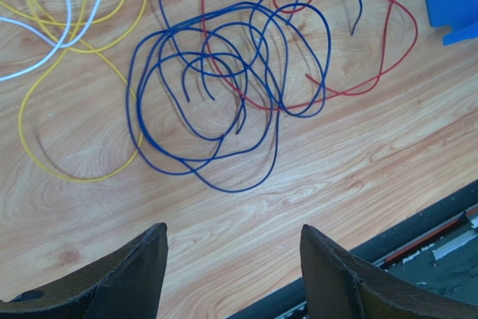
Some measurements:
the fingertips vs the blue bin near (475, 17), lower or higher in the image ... lower
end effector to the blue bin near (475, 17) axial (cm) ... 19.8
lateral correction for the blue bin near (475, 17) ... right
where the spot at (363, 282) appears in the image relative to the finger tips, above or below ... below
